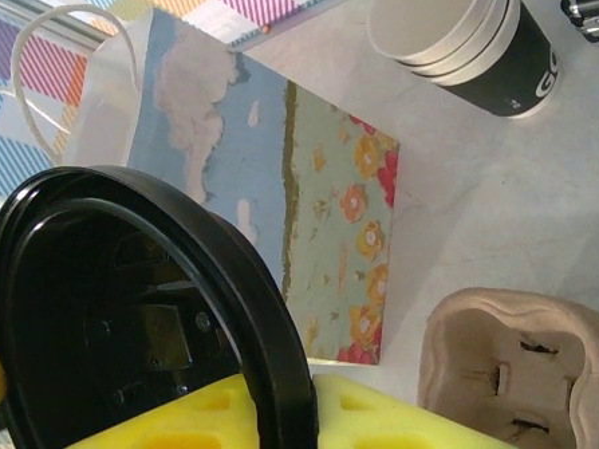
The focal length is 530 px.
> How far back from the lens is the point at [575, 82]?
1: 39.7 cm
2: 10.5 cm
3: 20.5 cm
4: 77.0 cm
1
> What is the depth value of the point at [44, 430]?
1: 143.3 cm
2: 65.6 cm
3: 13.7 cm
4: 30.0 cm
3
> I'd like to know which is nearer the camera: the point at [517, 287] or the point at [274, 327].
1: the point at [517, 287]
2: the point at [274, 327]
2
> How far is the point at [274, 327] to the point at [449, 398]?
1: 16.3 cm
2: 9.4 cm
3: 5.5 cm
4: 28.2 cm
4
> Find the distance between the point at [458, 211] and the camera.
1: 44.4 cm
2: 79.9 cm
1
> Roughly how much farther back than the point at [449, 398] is the point at [400, 373]?
1: 11.8 cm
2: 6.2 cm
1
